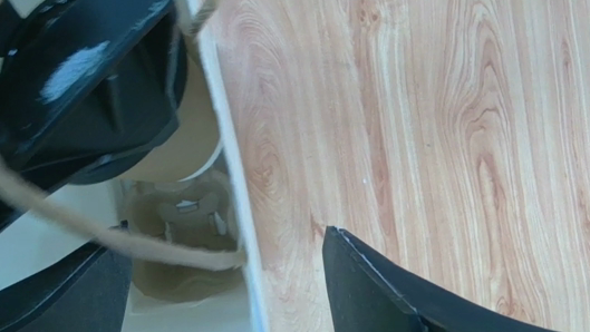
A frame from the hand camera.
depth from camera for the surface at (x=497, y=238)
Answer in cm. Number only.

45.5

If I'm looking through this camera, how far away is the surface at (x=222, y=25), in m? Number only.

0.430

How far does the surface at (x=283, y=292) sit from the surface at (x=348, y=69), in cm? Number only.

20.8

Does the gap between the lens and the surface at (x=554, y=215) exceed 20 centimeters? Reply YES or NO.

YES

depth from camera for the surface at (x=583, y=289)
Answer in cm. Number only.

46.3

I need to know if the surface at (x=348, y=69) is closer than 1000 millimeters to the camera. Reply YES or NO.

YES

